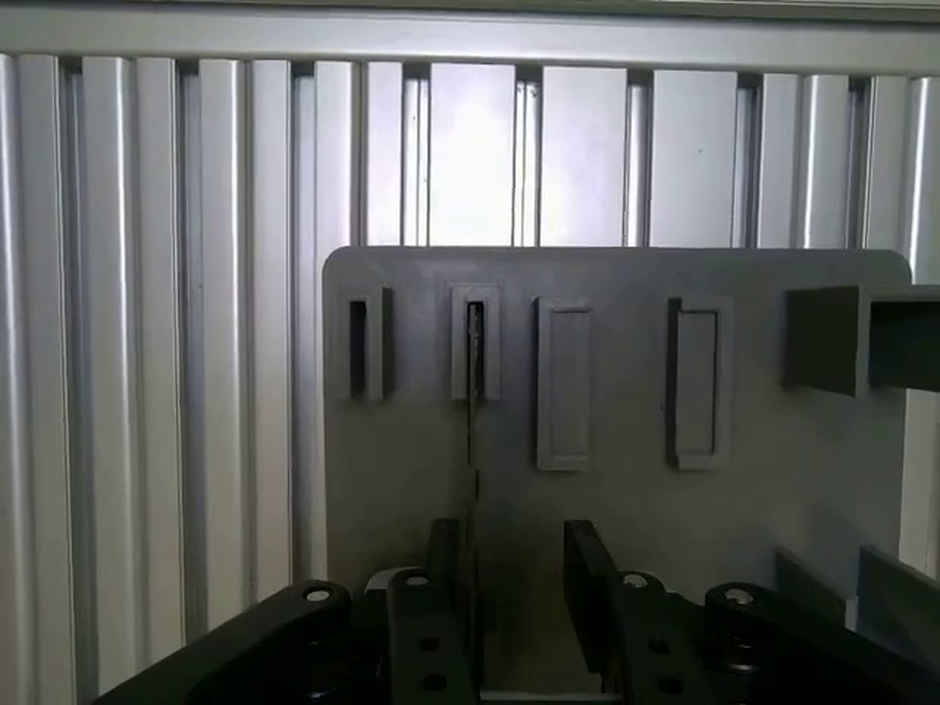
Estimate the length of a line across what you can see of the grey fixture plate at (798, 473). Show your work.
Real span: about 20.7 cm
Opposite edges: (326, 470), (901, 470)
Span in the image = 901 - 326 = 575 px
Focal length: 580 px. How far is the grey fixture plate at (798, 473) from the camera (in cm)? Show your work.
Depth = focal length * real span / span in the image = 580 * 20.7 / 575 = 20.9 cm
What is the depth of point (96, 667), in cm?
21.1
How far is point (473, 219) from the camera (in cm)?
20.5
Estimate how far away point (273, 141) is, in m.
0.203
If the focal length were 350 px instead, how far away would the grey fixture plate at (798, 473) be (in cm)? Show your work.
Depth = focal length * real span / span in the image = 350 * 20.7 / 575 = 12.6 cm
